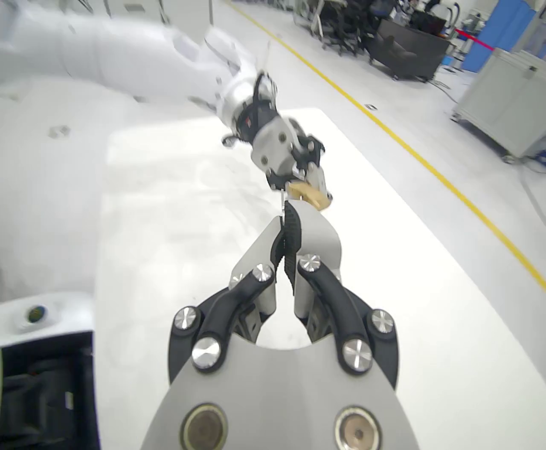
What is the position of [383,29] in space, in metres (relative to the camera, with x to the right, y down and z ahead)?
(1.694, -2.939, 2.939)

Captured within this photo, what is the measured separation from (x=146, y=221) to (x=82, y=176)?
1471 millimetres

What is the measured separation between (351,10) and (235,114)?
447.8 cm

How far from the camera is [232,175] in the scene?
45.2 centimetres

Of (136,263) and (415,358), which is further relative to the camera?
(136,263)

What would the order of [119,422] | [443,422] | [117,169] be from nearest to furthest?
1. [119,422]
2. [443,422]
3. [117,169]

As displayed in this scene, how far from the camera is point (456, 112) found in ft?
7.867

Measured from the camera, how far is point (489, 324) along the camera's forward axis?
306 mm

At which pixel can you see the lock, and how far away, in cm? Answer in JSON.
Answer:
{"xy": [310, 194], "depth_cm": 23.7}

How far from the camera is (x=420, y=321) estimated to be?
0.987 feet

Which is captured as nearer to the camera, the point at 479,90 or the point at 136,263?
the point at 136,263

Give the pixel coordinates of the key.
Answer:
(283,203)

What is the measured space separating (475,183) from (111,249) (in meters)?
2.481

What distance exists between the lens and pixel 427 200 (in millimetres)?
1472

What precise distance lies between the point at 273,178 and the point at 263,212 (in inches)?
5.20

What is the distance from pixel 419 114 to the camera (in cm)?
237.4

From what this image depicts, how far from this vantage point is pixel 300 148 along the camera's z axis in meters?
0.252

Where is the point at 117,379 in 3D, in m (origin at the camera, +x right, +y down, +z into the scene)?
(-0.196, 0.202, 0.227)

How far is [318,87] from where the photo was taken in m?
2.459
